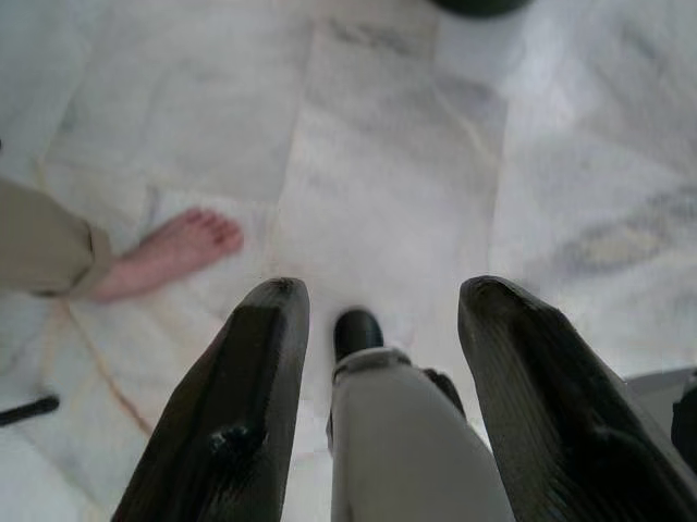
estimated 3D distance, the surface at column 290, row 156 to the surface at column 95, row 280 (centimeters): 31.5
distance camera to the surface at column 386, row 282 (centimeters): 64.1
the surface at column 290, row 156 camera distance (centimeters): 66.6
farther-by the surface at column 95, row 280 vs the surface at column 555, row 380 (centimeters): 48.6
farther one between the surface at column 106, row 425 and the surface at column 61, row 261: surface at column 106, row 425
depth to the surface at column 248, row 133 (centimeters): 67.2
point-to-point distance the surface at column 555, row 380–the surface at column 106, row 425 (centimeters): 71.9
